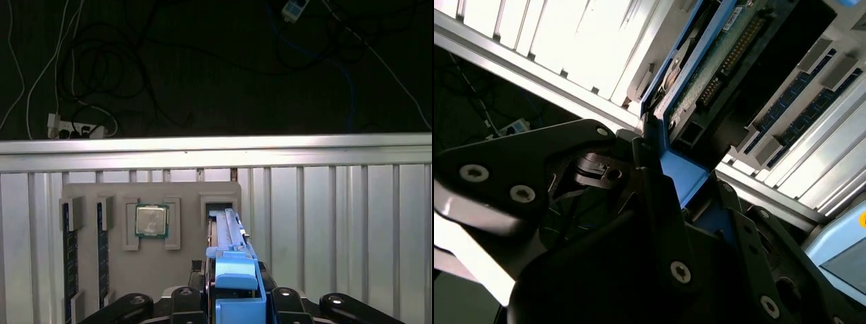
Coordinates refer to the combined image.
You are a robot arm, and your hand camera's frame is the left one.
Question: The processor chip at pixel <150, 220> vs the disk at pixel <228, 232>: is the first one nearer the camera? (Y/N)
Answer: N

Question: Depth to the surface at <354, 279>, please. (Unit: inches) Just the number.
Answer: 13.3

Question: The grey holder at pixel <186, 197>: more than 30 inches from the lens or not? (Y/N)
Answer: N

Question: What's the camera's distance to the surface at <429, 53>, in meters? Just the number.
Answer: 1.191

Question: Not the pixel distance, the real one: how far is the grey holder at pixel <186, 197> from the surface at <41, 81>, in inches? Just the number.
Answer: 44.8

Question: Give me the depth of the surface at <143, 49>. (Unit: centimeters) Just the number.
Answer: 115.0

